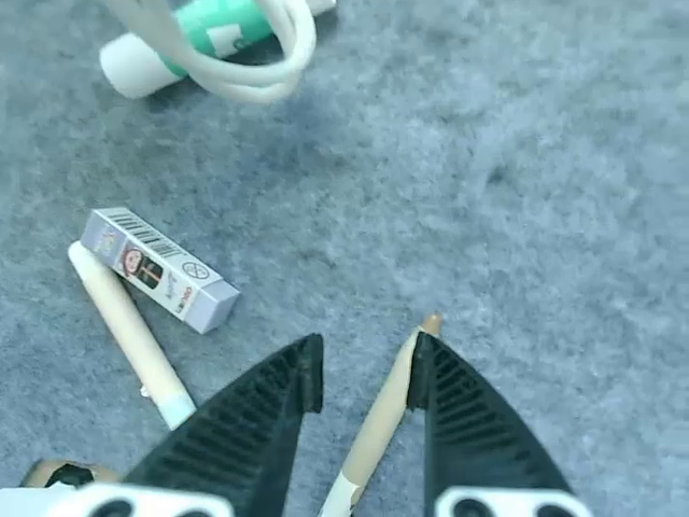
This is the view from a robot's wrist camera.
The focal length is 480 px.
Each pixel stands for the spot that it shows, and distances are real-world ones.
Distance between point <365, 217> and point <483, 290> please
Around 0.047 m.
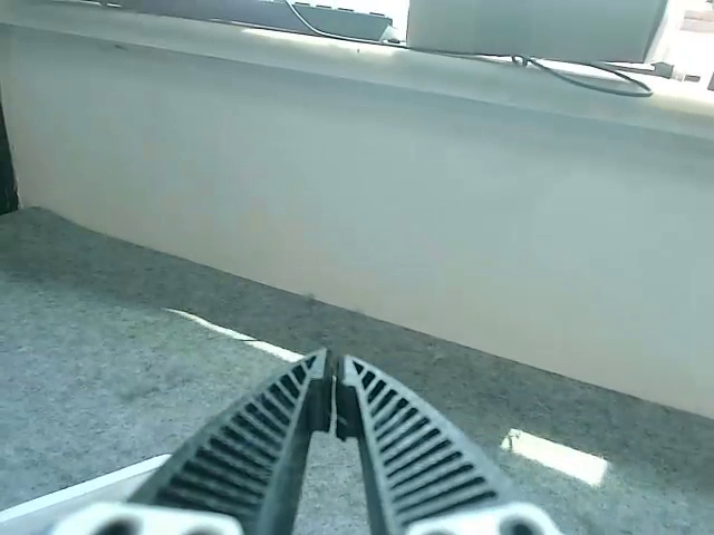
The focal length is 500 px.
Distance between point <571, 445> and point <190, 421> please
Around 0.305 m.
